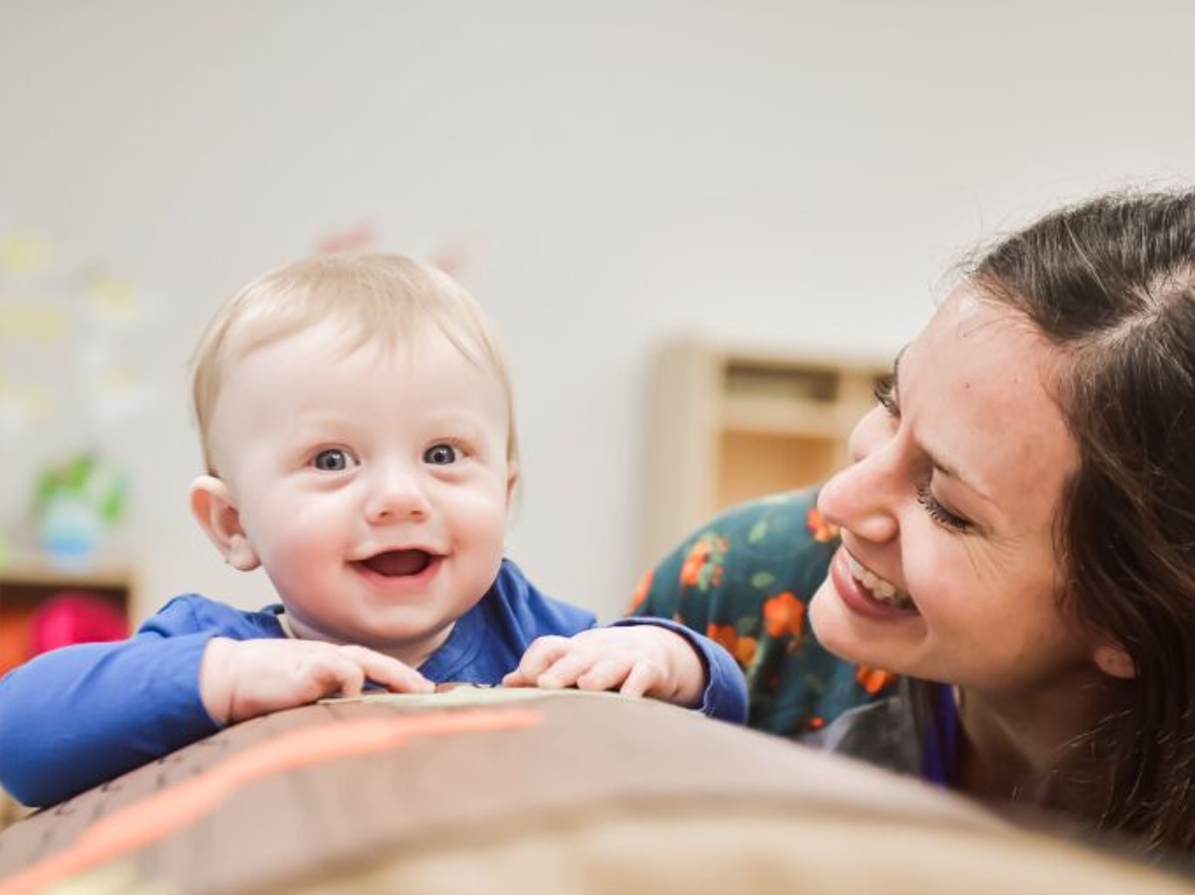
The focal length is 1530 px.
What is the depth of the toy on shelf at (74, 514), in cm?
393.8
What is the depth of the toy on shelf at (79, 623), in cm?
376.4
